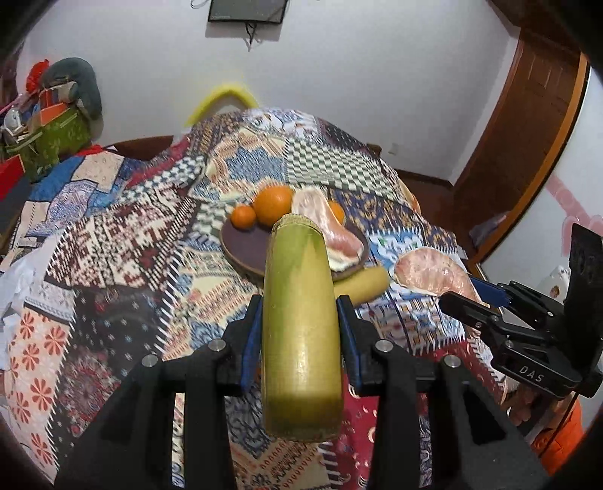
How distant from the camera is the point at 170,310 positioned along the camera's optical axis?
0.20 m

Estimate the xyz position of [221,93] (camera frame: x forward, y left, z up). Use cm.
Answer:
(107.6, 46.9, 86.2)

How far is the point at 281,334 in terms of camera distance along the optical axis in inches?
3.50

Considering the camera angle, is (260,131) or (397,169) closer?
(260,131)

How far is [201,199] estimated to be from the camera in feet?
1.14

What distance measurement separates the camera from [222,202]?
35.3cm

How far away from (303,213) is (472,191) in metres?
2.10

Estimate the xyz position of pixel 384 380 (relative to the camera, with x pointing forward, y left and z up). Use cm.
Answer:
(6.3, -2.7, -4.5)

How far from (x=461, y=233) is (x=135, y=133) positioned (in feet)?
8.19

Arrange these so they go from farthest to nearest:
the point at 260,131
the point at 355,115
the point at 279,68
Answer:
the point at 355,115 → the point at 279,68 → the point at 260,131

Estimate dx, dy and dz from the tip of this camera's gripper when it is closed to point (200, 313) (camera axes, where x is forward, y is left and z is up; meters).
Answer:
(0.072, 0.099, -0.034)

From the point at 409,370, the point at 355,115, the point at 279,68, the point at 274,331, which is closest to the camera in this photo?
the point at 409,370

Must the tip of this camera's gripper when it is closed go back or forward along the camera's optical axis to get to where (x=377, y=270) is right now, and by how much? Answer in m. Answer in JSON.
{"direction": "forward", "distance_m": 0.131}

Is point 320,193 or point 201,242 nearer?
point 201,242

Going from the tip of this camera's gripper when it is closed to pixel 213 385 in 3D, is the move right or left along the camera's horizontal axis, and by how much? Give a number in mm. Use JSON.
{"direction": "left", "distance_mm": 27}

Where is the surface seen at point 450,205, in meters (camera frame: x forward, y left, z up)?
(1.814, -1.374, 0.351)

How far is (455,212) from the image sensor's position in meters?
1.74

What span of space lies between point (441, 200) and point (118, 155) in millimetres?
2316

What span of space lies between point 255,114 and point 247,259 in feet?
1.48

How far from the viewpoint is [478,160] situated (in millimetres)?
1533

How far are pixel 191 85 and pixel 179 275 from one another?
1325 millimetres

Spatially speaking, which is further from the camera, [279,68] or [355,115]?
[355,115]

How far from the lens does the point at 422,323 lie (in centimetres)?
24.2

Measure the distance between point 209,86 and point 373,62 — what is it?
1.01m

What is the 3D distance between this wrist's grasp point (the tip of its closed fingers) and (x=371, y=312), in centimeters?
15.1

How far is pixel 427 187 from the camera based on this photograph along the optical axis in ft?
6.28

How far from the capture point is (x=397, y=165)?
178.7 cm
